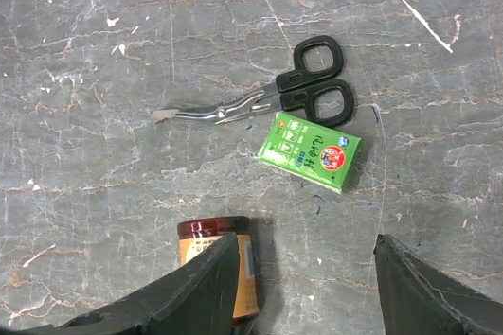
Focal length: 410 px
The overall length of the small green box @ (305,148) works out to 2.2 inches.
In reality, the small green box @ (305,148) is 1.3 inches wide.
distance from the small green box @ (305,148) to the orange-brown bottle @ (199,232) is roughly 3.2 inches
